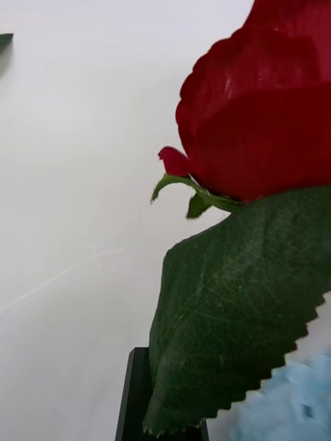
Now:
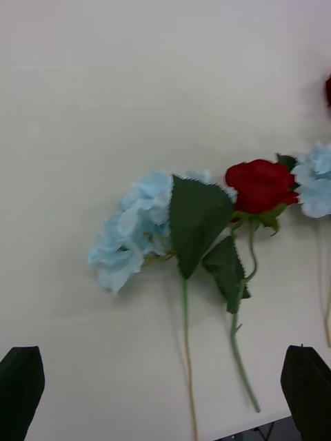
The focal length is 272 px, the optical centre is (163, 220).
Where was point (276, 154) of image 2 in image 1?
out of view
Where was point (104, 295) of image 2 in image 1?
out of view
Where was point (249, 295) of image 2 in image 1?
out of view
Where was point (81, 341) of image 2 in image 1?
out of view
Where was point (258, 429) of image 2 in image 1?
out of view
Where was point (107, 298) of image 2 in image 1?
out of view
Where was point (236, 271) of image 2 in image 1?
out of view
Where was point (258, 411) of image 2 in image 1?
out of view
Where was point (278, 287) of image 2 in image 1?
out of view
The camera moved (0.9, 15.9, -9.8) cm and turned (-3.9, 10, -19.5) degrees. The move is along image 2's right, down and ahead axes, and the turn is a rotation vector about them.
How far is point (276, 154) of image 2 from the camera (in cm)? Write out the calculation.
Match in image 1: out of view, so can't triangulate
Depth by eye ≈ 38.6 cm
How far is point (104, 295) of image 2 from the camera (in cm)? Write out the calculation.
Match in image 1: out of view, so can't triangulate
Depth by eye ≈ 28.9 cm
